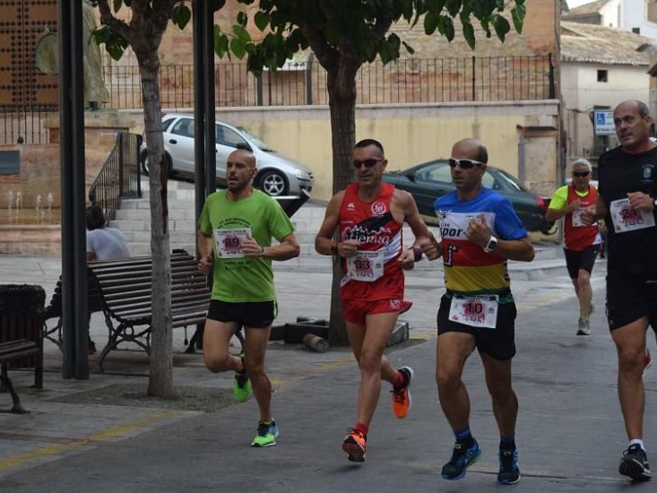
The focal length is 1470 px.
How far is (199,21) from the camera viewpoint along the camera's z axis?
1276cm

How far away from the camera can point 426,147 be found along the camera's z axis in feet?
117

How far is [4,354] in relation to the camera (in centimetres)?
928

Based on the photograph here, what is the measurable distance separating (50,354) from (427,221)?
17.3 m

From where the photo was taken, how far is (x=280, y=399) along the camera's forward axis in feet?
33.7

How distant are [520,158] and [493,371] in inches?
1105

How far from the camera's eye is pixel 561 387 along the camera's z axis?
10712 mm

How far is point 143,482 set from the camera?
727 cm

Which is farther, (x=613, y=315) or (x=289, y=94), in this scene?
(x=289, y=94)

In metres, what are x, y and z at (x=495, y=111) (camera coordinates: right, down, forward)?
(4.00, -3.24, 35.25)

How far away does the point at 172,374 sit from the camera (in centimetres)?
1038

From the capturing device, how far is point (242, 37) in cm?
1345

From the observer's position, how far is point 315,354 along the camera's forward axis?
13117 millimetres

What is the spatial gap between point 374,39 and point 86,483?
633 cm

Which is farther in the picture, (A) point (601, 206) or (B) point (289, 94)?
(B) point (289, 94)

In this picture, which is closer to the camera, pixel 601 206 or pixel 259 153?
pixel 601 206

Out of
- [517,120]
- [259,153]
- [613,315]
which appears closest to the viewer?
[613,315]

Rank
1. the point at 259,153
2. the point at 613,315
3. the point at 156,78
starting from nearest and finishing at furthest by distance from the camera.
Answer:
the point at 613,315 < the point at 156,78 < the point at 259,153

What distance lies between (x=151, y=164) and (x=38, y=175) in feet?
53.0

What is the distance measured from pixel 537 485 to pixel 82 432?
3008 mm

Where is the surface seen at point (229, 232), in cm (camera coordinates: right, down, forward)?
(-57, -8, 856)

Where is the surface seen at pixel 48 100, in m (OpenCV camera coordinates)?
(-2.25, -1.17, 11.88)

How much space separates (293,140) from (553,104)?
648 centimetres
